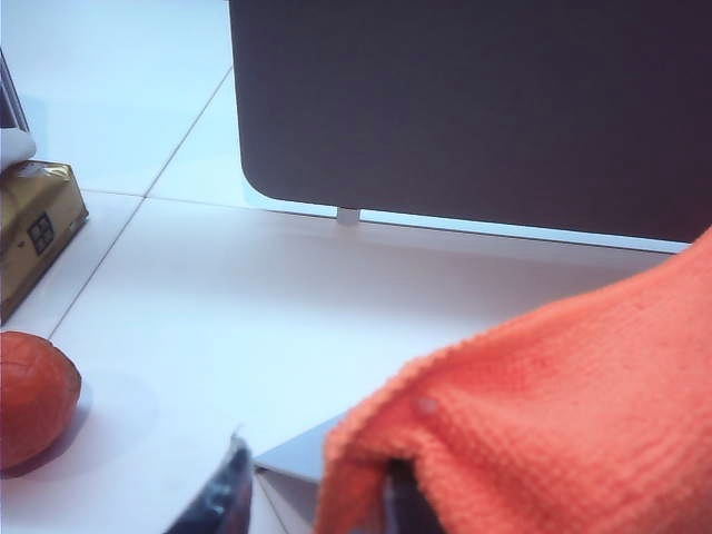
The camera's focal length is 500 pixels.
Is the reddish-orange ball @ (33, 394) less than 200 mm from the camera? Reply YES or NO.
NO
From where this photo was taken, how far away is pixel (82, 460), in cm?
From the viewpoint of this photo, pixel (82, 460) is 29.7 cm away.
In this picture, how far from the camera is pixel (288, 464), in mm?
The z-distance from the camera to pixel (288, 464) is 293 mm.
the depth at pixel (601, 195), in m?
Measured from the camera, pixel (601, 195) is 0.463 m away.
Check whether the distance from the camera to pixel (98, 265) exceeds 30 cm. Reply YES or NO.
YES
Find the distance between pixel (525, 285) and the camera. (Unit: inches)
Seen from the camera, pixel (525, 285) lies at a depth of 18.0 in.
